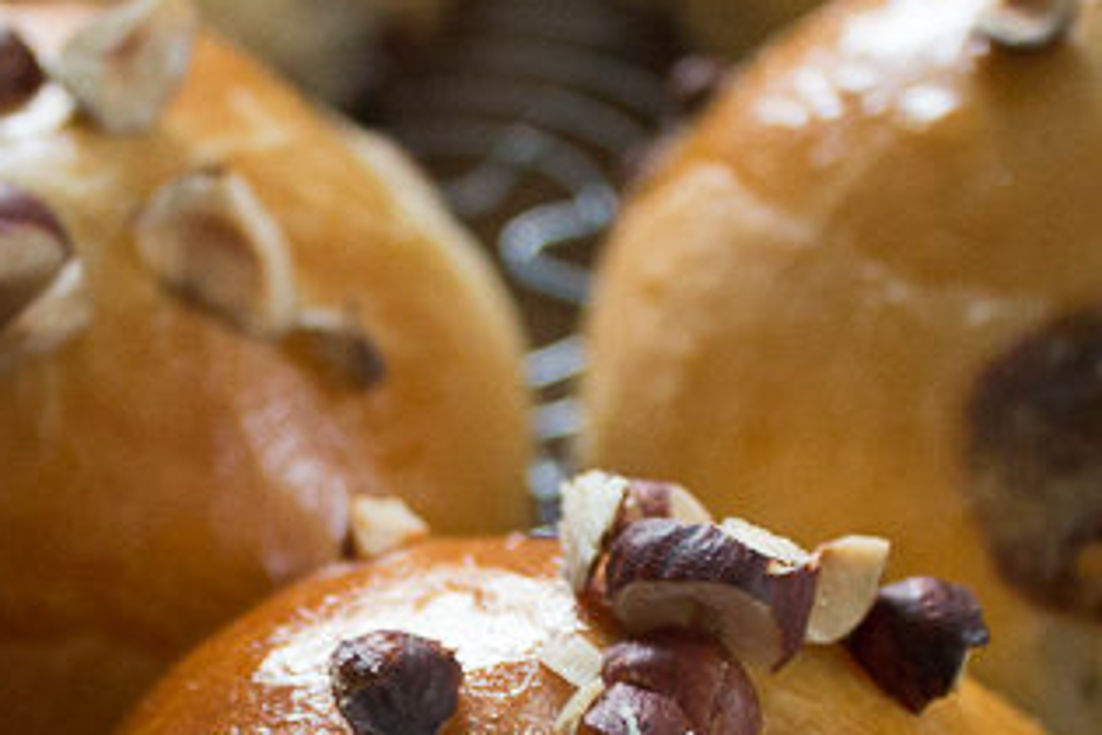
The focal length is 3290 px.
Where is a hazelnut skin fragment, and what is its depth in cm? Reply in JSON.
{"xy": [711, 589], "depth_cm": 19.2}
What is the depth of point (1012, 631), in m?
0.235
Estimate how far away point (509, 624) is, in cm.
19.9
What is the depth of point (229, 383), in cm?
23.5
